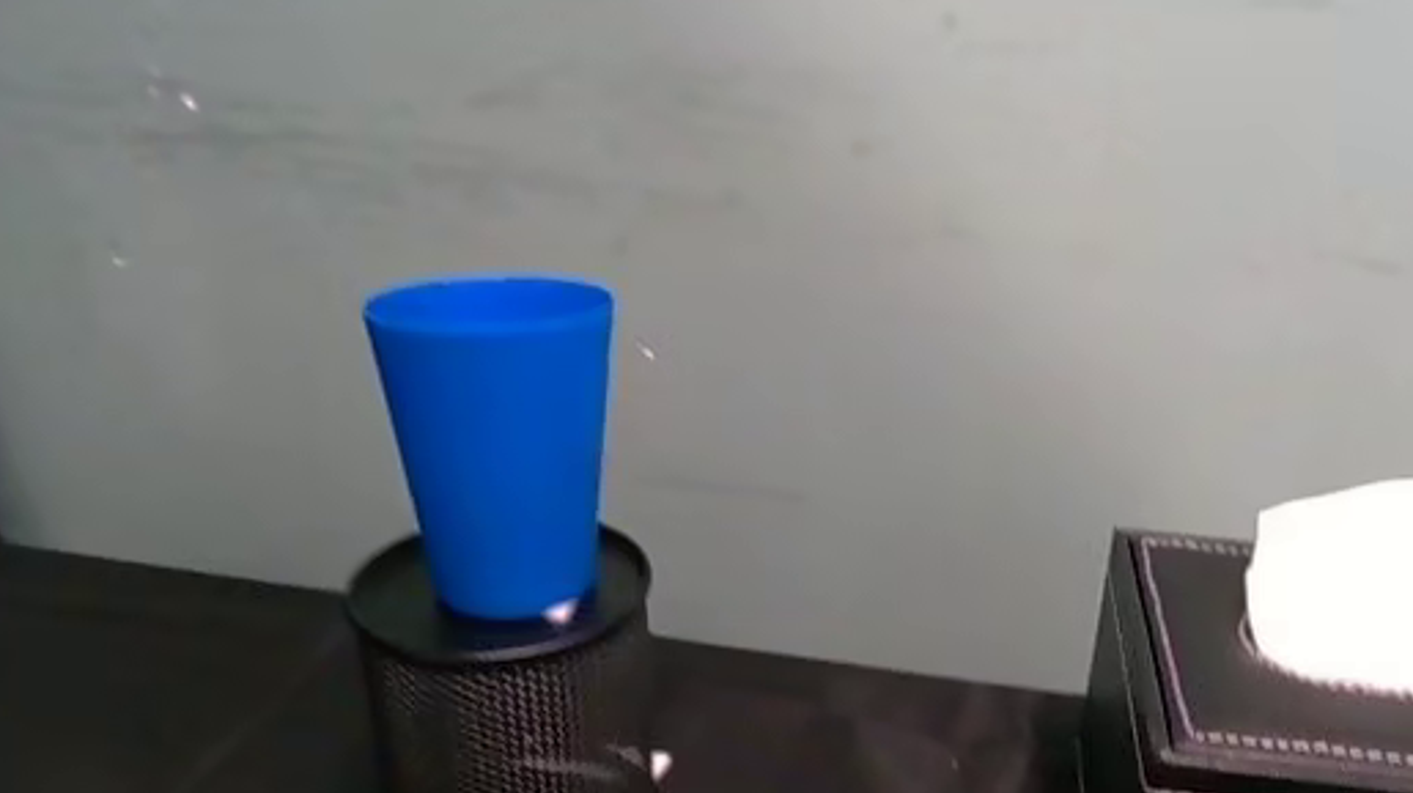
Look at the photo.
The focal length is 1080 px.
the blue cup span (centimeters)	9.4
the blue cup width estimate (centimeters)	5.0
